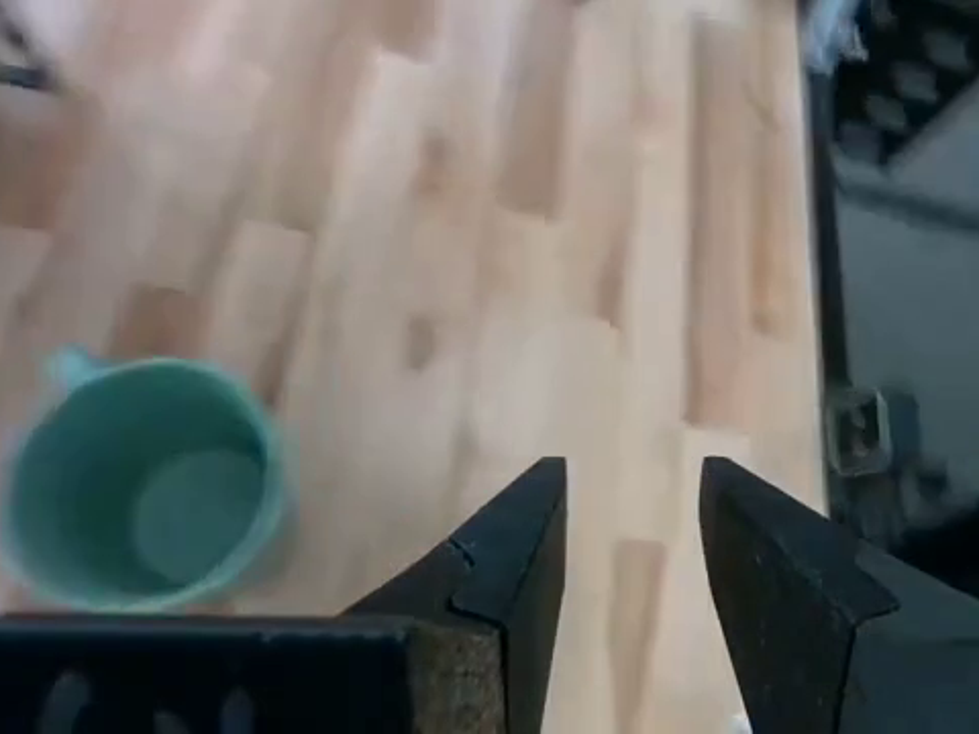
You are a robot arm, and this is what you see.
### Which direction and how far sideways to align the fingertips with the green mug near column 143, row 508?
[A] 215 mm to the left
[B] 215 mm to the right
A

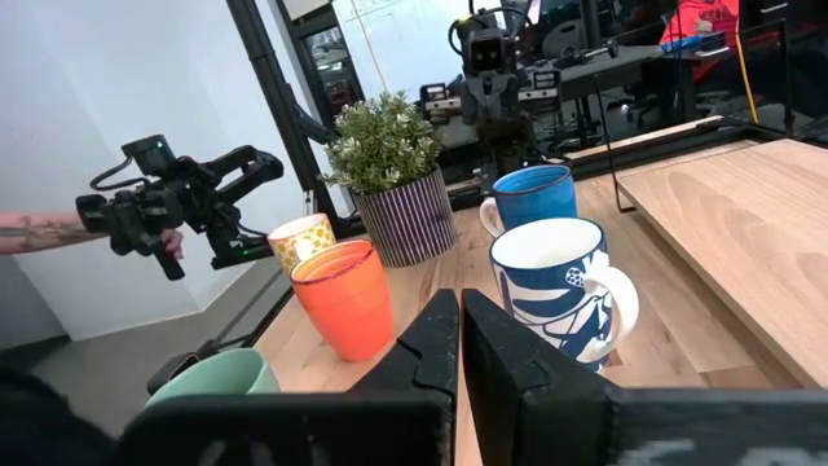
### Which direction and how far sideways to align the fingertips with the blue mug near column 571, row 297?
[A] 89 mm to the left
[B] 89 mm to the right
B

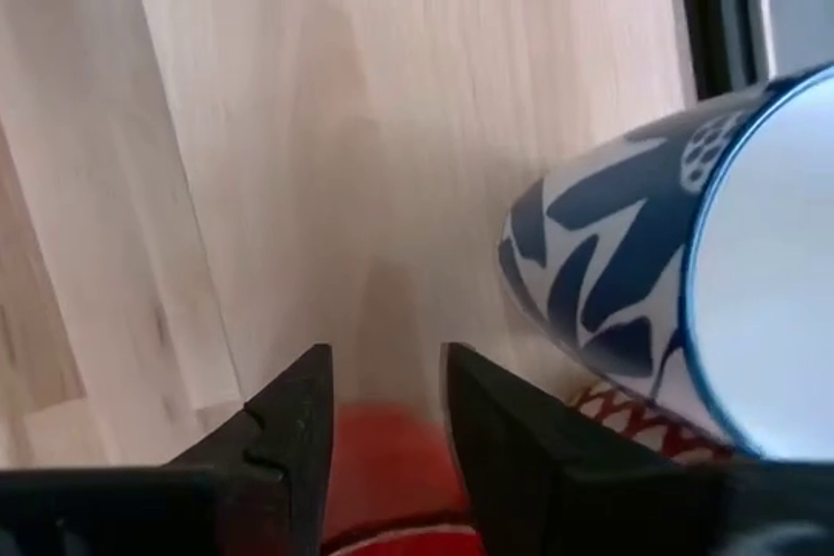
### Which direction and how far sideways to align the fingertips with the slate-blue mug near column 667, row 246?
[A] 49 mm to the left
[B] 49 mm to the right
B

